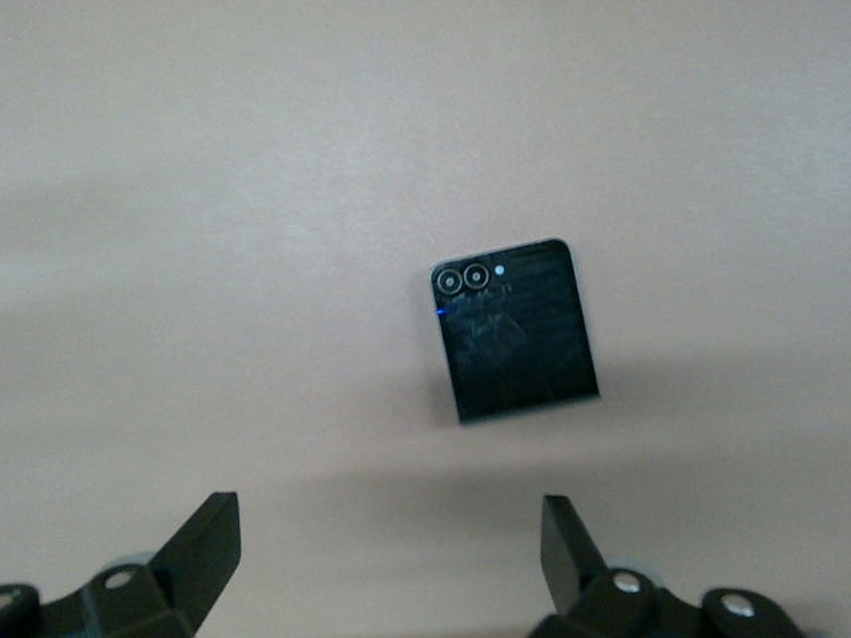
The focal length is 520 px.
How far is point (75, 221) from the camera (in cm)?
27.4
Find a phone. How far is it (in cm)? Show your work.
Pixel: (507, 305)
Edges: (496, 251), (529, 407)
Size in pixels = √((529 − 496)² + (407 − 251)²) = 159 px
Physical size ≈ 8.1 cm
Depth = focal length × physical size / size in pixels = 520 × 8.1 / 159 = 26.5 cm
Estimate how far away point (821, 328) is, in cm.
25.8
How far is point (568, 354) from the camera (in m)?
0.260
